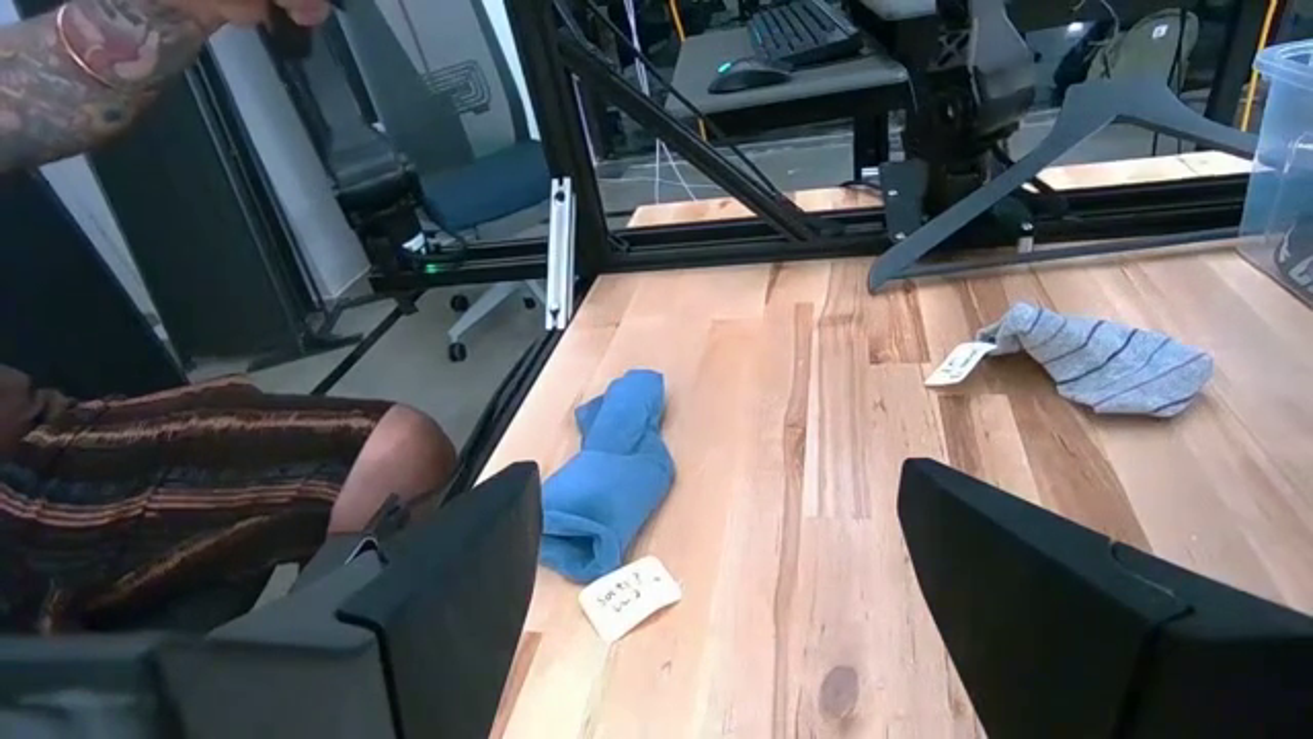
width of the blue sock at [610, 477] less than 110 mm?
Yes
Would moving the grey striped sock at [1098, 358] left or right bring it to the horizontal centre of the image?
Left
Moving the blue sock at [610, 477] toward the grey striped sock at [1098, 358]: is that a move to the left or to the right in this view?
Right
With the blue sock at [610, 477] as the fixed target, is the grey striped sock at [1098, 358] moved down or up in the image?
Down
